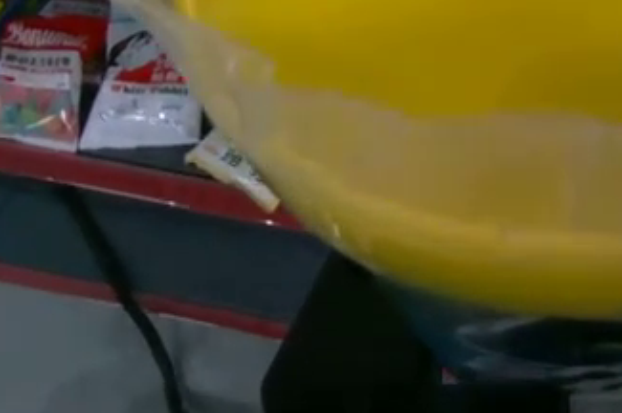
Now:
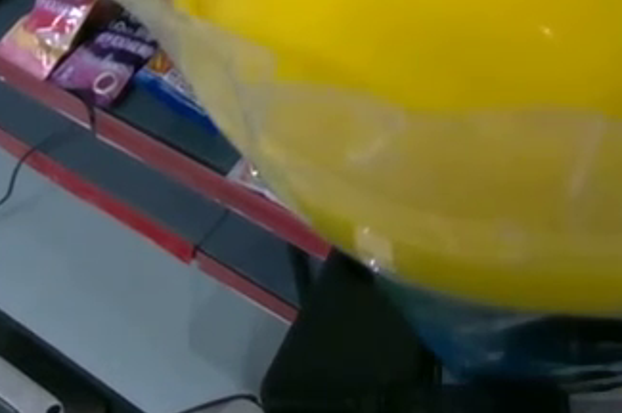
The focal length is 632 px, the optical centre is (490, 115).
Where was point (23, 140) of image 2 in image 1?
out of view
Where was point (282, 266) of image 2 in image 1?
[75, 246]
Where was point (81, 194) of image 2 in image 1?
out of view
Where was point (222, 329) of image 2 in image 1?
[21, 329]
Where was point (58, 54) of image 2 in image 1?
out of view
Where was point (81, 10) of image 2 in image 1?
out of view
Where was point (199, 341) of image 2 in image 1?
out of view
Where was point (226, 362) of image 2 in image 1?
[32, 359]
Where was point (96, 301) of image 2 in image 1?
out of view
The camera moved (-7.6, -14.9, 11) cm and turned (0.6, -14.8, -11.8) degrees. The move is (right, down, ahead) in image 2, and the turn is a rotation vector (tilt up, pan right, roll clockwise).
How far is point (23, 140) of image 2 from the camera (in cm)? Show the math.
Same point in image 1: out of view, so can't triangulate
Depth by eye ≈ 125.4 cm
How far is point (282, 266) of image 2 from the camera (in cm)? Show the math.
Same point in image 1: (75, 246)
Lens distortion: small
Corrected for the turn = (75, 246) rotated by (-0.6, 14.8, 11.8) degrees = (262, 175)
Parallax in y = 175 − 266 = -91 px
Pixels from centre = 175 − 115 = 60 px
Depth = (focal length × move down − pixels from centre × move ahead) / parallax = (632 × (-14.9) − 60 × 11) / (-91) = (-9416.8 − 660) / (-91) = -10076.8 / (-91) = 110.7 cm
